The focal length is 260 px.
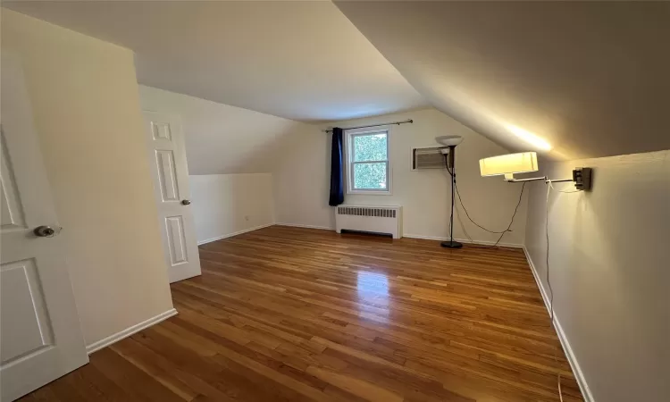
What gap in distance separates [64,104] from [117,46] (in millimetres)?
570

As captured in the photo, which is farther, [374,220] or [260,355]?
[374,220]

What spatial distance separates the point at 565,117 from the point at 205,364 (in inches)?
90.2

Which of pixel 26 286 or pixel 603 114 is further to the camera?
pixel 26 286

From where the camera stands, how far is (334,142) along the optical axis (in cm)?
482

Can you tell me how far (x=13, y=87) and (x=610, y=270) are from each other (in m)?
3.07

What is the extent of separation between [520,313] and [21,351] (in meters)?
3.34

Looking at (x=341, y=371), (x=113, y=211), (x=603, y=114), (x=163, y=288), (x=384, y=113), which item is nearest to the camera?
(x=603, y=114)

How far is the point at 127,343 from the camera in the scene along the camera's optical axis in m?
1.89

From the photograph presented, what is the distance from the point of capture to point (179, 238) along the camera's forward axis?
2.92 metres

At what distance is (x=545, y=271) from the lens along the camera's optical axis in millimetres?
2240

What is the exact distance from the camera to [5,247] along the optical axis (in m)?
1.38

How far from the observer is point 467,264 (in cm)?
314

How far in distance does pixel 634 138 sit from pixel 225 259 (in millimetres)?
3950

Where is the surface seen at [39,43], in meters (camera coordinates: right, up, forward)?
(-1.77, 0.95, 1.54)

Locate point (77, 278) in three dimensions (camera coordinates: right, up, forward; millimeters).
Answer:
(-1724, -517, 1719)

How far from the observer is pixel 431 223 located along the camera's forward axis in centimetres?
423

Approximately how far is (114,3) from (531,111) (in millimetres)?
2168

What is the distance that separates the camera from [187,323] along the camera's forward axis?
2121 millimetres

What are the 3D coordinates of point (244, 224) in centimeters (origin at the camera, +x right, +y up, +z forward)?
(-188, -49, 532)

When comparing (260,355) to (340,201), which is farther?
(340,201)

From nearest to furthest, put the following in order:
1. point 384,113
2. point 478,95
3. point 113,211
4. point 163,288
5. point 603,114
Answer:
point 603,114, point 478,95, point 113,211, point 163,288, point 384,113

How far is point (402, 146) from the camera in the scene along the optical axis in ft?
14.2
